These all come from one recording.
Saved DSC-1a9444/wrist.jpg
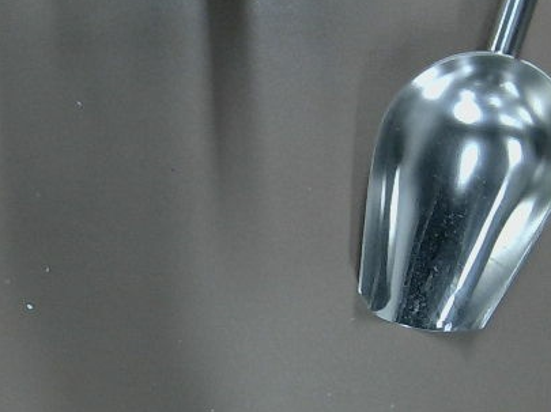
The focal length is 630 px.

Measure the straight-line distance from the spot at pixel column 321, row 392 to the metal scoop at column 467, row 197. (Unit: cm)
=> 13.0 centimeters
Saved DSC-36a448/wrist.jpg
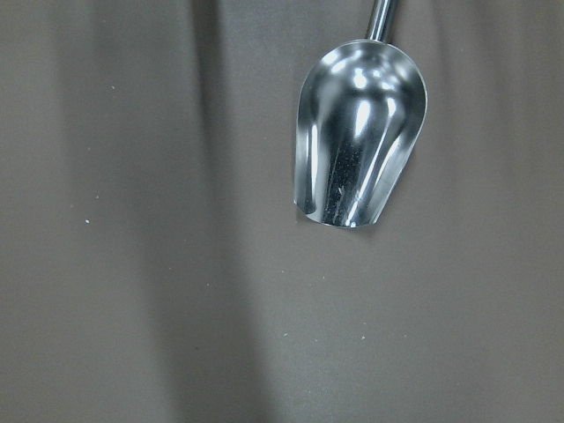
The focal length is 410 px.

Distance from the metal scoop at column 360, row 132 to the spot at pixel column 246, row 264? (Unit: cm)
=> 14.5 centimeters
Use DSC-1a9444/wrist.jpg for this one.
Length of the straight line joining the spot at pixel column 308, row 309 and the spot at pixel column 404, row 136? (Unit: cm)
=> 10.6 centimeters
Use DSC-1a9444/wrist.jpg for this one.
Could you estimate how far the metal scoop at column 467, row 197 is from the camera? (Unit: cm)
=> 32.1 centimeters
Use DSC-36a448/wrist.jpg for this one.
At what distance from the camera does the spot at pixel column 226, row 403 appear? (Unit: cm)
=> 35.7 centimeters
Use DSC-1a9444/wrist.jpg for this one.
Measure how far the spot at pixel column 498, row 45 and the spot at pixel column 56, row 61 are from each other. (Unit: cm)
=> 23.1 centimeters
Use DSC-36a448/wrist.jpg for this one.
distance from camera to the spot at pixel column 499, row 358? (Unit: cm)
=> 34.8 centimeters
